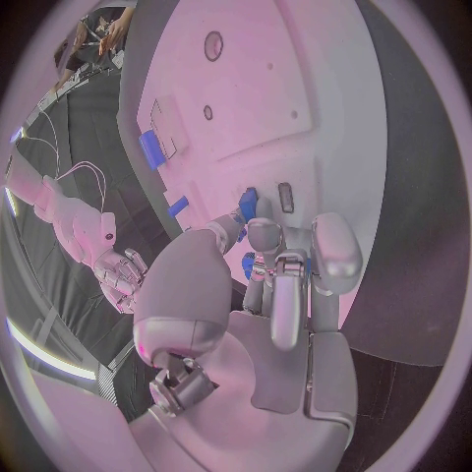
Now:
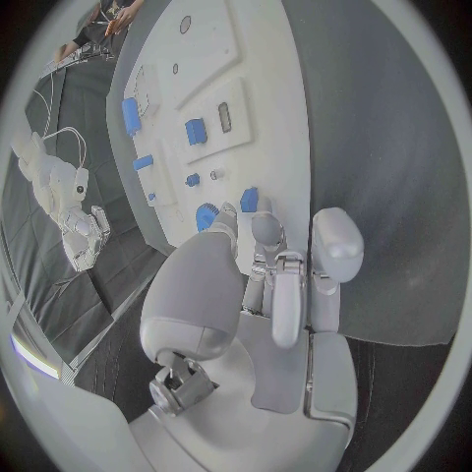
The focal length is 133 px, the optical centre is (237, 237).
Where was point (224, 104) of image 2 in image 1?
[285, 181]
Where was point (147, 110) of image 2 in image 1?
[174, 155]
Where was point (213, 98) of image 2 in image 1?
[270, 168]
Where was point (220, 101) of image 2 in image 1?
[280, 174]
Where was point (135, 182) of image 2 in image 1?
[164, 204]
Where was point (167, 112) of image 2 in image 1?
[201, 158]
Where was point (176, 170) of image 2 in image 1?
[217, 215]
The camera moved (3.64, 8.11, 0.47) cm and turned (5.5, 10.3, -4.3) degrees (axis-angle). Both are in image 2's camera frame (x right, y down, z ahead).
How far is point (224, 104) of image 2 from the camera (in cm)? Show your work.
Same point in image 1: (285, 181)
Lens distortion: too large to triangulate
Depth ≈ 10.9 cm
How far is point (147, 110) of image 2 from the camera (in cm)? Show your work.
Same point in image 1: (174, 155)
Lens distortion: too large to triangulate
Depth ≈ 15.6 cm
